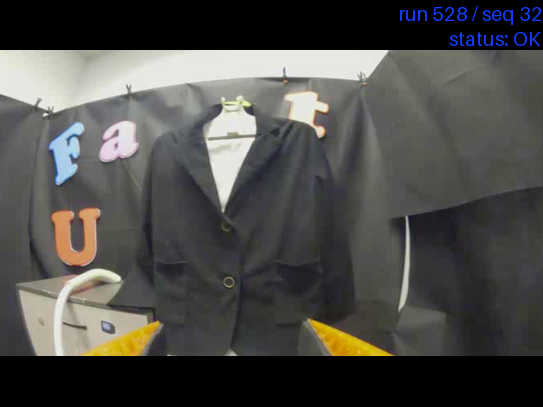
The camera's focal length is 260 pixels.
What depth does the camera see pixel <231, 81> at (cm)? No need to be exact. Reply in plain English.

Around 118 centimeters.

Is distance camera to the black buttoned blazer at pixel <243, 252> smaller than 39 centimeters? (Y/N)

N

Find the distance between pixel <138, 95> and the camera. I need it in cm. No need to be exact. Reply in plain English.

Approximately 114 centimeters.

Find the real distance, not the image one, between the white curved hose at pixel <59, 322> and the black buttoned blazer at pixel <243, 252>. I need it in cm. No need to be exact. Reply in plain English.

Straight line: 52 centimeters.

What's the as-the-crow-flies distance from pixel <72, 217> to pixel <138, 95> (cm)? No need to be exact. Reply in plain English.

Close to 80 centimeters.

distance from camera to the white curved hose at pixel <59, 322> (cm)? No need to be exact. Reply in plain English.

The white curved hose at pixel <59, 322> sits about 42 centimeters away.

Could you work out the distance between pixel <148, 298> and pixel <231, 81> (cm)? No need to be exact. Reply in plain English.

Roughly 117 centimeters in a straight line.

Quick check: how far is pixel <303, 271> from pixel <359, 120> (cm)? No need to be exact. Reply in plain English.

They're about 97 centimeters apart.

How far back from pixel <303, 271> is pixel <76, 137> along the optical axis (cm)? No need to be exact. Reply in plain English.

56 centimeters more distance.

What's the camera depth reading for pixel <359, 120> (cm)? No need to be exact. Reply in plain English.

It's 117 centimeters away.

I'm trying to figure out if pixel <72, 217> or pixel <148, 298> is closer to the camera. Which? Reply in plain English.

Pixel <148, 298> is in front.

